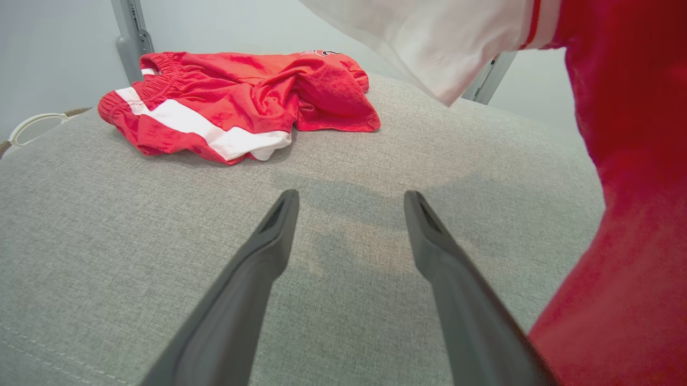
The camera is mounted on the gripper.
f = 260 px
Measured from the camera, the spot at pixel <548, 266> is 19.8 centimeters away.
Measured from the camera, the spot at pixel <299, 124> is 26.1 centimeters away.
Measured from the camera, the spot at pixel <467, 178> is 25.3 centimeters away.
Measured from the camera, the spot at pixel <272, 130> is 21.6 centimeters away.
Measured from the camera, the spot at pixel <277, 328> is 14.7 centimeters away.
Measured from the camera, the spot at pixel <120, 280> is 14.9 centimeters away.
